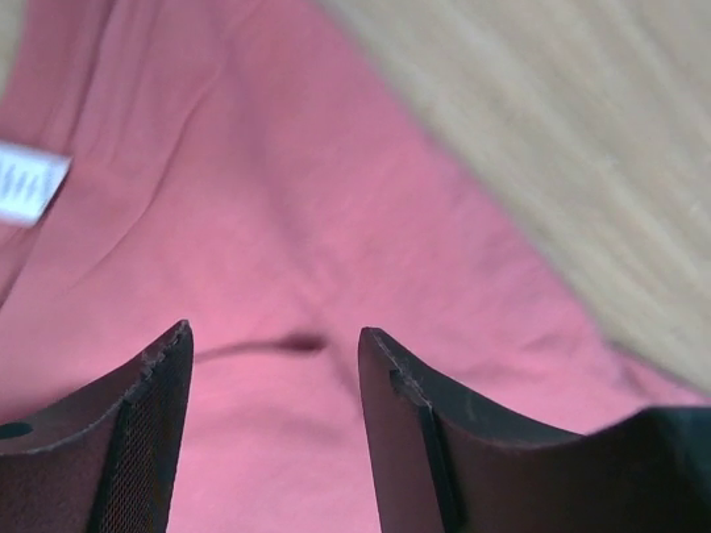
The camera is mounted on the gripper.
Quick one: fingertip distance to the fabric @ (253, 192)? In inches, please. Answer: 3.5 inches
